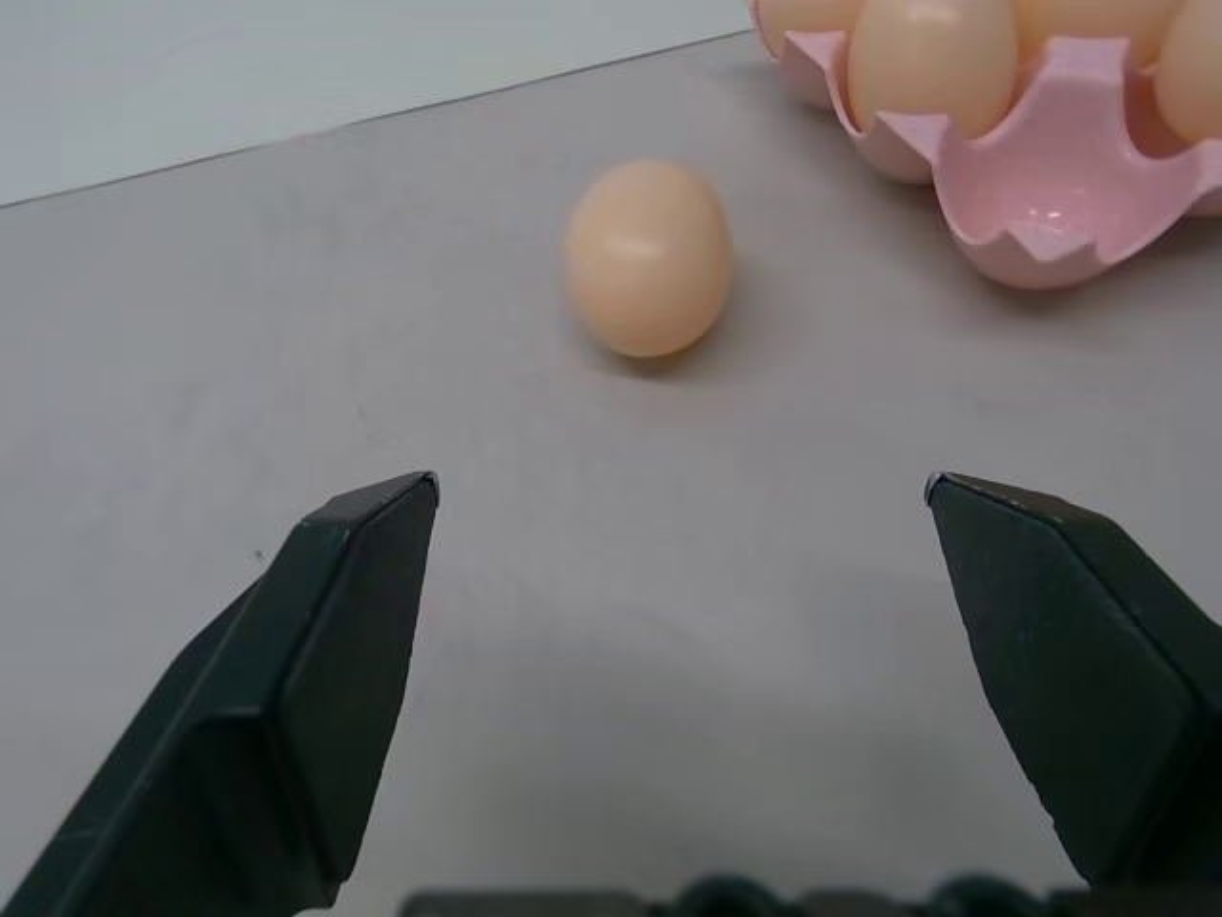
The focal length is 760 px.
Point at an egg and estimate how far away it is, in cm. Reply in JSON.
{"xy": [650, 255], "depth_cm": 15.5}
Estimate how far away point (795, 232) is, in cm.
19.4
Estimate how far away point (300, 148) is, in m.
0.246
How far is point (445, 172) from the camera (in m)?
0.229
